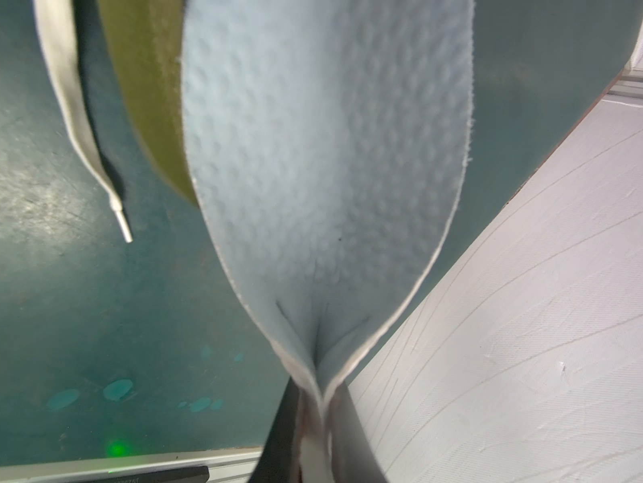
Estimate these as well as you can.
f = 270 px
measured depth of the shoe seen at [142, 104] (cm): 12.0
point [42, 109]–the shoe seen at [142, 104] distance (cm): 3.7
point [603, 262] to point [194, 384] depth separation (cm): 15.9
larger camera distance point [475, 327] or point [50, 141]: point [475, 327]
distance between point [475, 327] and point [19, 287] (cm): 49.8
